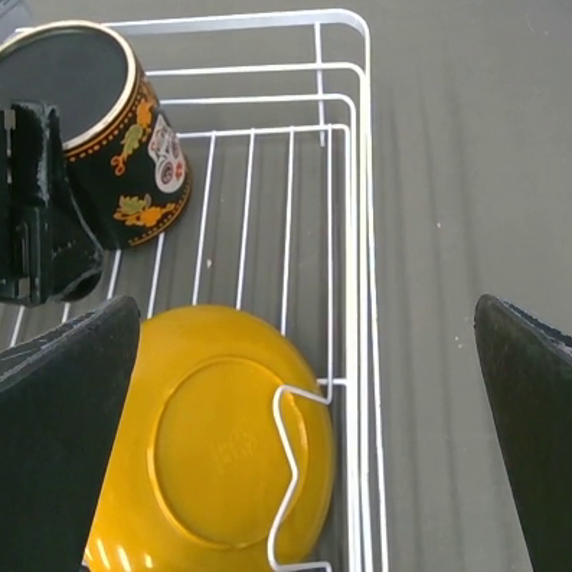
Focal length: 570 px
| the yellow plate seen at (x=199, y=471) L-R distance from jaws | left 2.0 inches |
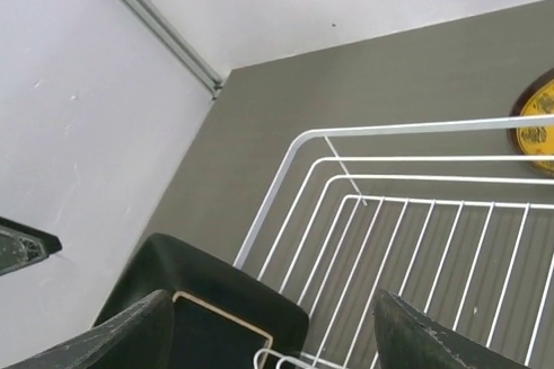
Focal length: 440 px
| the dish rack seen at (x=511, y=253) L-R distance from jaws | right 8.4 inches |
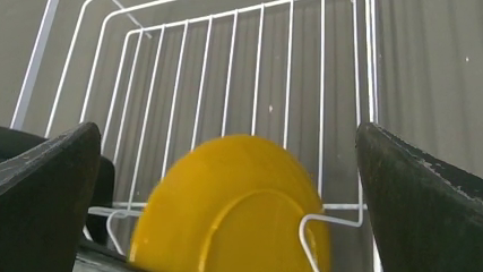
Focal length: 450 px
| the dish rack seen at (x=255, y=42) L-R distance from jaws | right 0.8 inches |
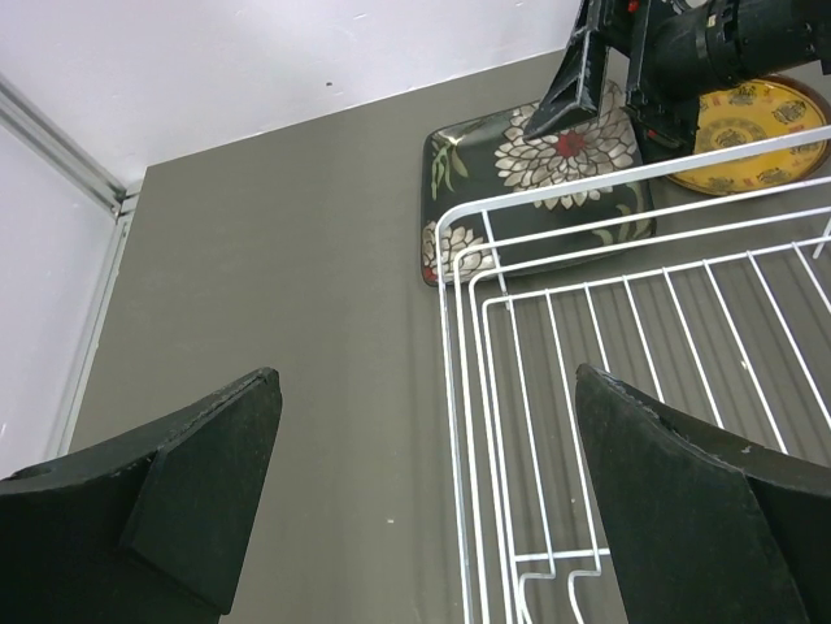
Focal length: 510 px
| the floral plate seen at (x=477, y=159) L-R distance from jaws | right 2.0 inches |
